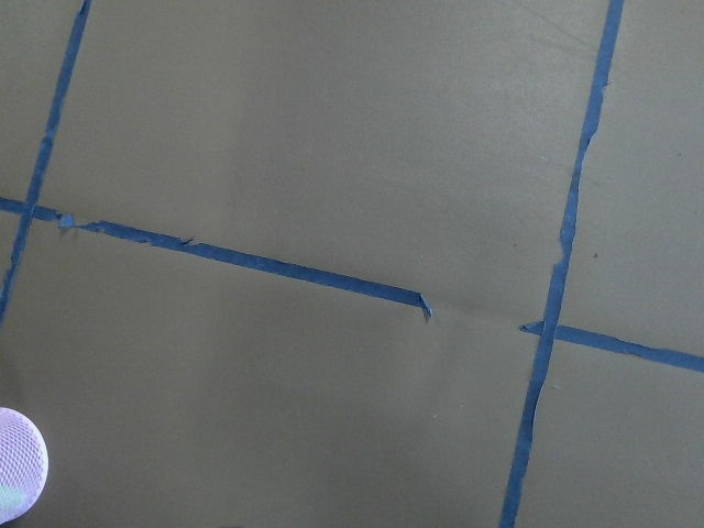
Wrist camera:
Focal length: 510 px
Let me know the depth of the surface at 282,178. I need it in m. 0.379m
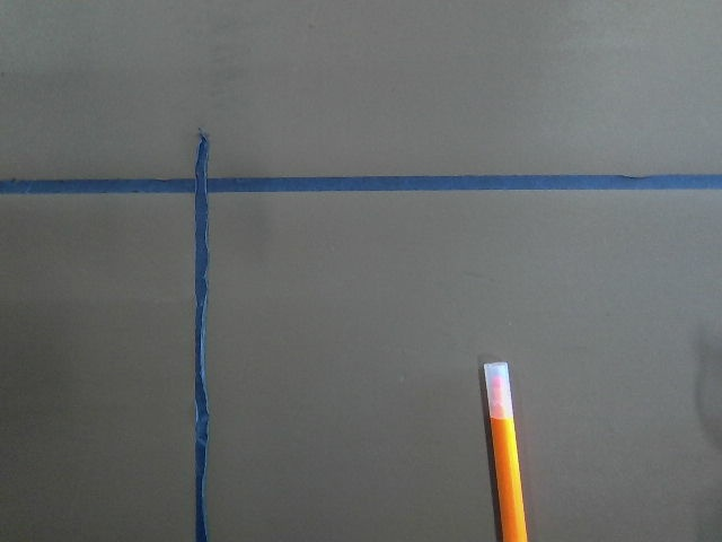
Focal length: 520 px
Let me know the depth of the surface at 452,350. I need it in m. 0.365m
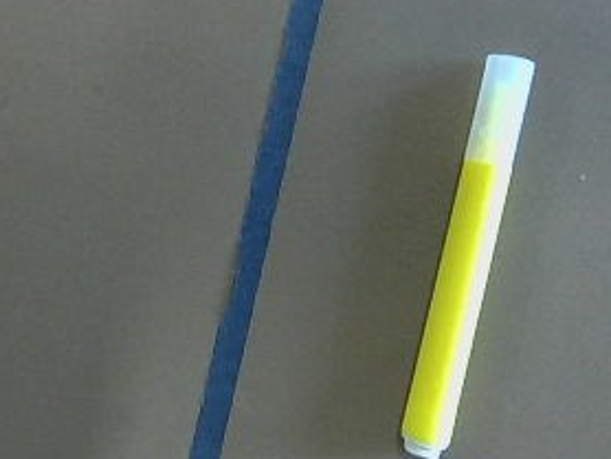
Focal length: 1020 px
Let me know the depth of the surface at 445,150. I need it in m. 0.342m
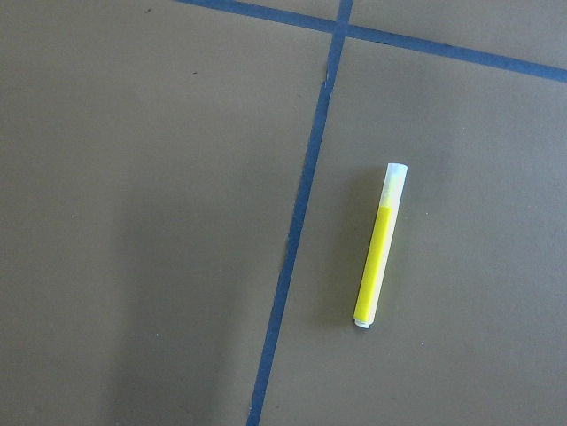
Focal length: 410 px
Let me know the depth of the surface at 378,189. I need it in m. 0.336m
